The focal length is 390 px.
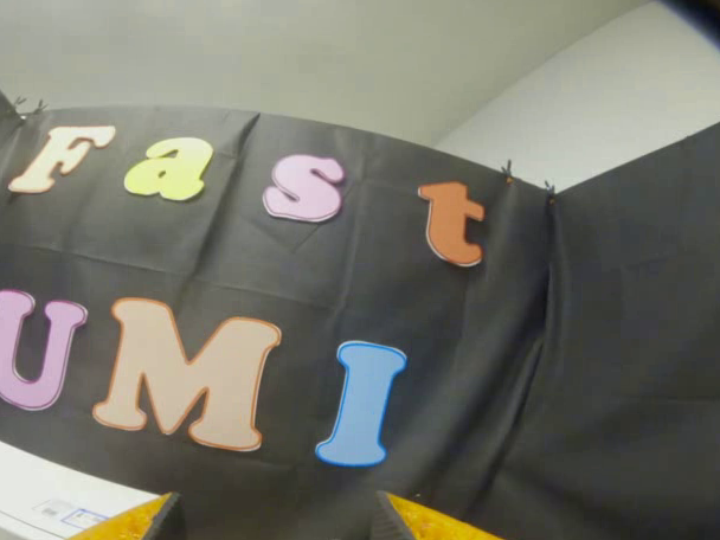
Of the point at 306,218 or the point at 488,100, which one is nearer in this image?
the point at 306,218

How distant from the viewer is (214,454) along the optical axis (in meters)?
0.650

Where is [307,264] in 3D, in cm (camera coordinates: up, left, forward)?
(1.5, 12.4, 89.8)

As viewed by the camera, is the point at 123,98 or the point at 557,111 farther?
the point at 123,98

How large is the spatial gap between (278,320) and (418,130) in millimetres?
2131

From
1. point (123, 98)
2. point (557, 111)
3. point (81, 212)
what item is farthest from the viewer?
point (123, 98)

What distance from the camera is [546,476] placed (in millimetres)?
660

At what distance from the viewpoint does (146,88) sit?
1.786 meters

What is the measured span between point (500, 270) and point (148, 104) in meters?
1.223

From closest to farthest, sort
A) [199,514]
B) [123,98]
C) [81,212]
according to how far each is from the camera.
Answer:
[199,514] < [81,212] < [123,98]

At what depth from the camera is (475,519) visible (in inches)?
28.79

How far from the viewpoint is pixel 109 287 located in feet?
2.373

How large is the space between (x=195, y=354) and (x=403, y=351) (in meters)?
0.469

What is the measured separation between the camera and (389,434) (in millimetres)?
780

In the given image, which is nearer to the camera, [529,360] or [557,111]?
[529,360]

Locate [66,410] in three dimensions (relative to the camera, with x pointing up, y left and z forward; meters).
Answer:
(-0.315, 0.611, 0.569)

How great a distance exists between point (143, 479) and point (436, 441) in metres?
0.660

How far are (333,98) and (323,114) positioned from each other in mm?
156

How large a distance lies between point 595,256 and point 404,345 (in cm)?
58.8

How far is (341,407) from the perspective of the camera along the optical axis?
773mm

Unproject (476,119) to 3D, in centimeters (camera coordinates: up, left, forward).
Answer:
(109.7, -77.1, 215.7)

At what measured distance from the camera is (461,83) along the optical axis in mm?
2028

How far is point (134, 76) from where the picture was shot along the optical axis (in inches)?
65.98
